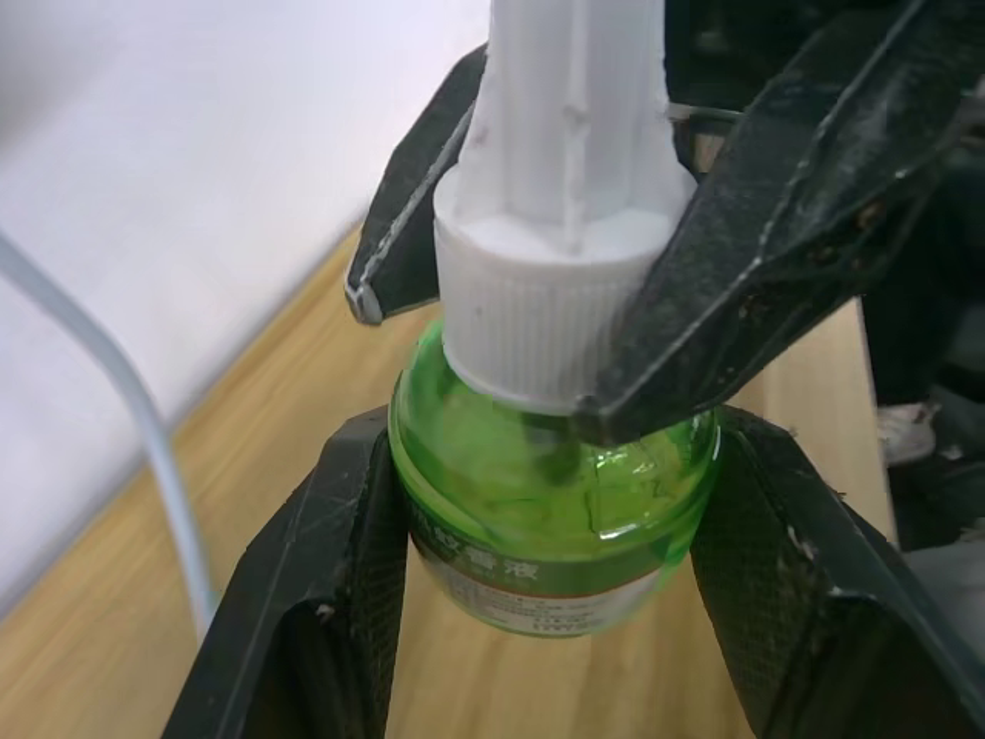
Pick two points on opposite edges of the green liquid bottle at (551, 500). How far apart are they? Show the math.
Actual span ~ 3.8 cm
Edges: (392, 450), (690, 544)
Span in the image = sqrt((690 - 392)**2 + (544 - 450)**2) = 312 px
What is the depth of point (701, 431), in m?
0.070
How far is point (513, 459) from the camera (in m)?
0.065
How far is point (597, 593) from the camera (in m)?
0.070
